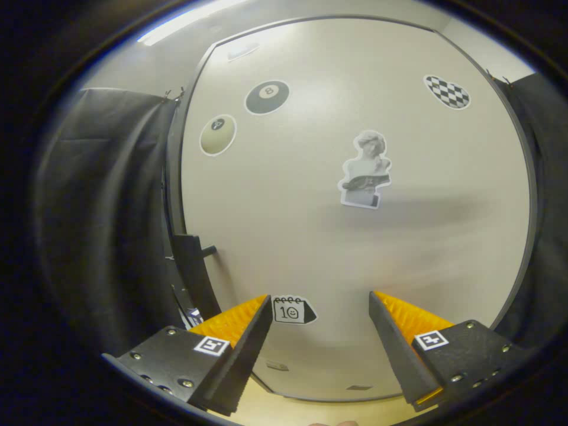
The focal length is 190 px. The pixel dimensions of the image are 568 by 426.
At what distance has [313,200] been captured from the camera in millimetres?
134

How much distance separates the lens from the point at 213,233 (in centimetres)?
16.7

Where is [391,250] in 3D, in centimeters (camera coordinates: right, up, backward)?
(7.3, -3.0, -11.6)

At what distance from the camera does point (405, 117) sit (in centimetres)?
10.5

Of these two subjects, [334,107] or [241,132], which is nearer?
[334,107]

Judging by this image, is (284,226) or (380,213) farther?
(284,226)

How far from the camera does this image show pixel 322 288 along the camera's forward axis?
136mm

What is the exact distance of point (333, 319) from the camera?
0.13 meters

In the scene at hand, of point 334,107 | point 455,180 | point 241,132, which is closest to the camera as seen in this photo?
point 455,180

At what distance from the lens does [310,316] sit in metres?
0.14

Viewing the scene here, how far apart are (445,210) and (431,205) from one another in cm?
1.3

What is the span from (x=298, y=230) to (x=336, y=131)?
0.09 m

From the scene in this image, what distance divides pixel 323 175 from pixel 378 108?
7.4 centimetres

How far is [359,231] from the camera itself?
0.12 metres

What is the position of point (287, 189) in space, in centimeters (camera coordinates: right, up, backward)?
(0.2, 2.0, -14.1)

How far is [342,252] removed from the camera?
0.422 ft

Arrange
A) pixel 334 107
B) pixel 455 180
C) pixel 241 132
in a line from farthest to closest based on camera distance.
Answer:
pixel 241 132
pixel 334 107
pixel 455 180

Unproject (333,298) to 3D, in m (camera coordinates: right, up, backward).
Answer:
(0.036, -0.076, -0.133)

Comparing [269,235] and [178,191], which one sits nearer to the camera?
[269,235]

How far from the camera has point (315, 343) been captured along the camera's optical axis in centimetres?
14.1

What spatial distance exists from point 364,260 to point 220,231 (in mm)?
120

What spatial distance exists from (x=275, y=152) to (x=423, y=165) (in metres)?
0.11
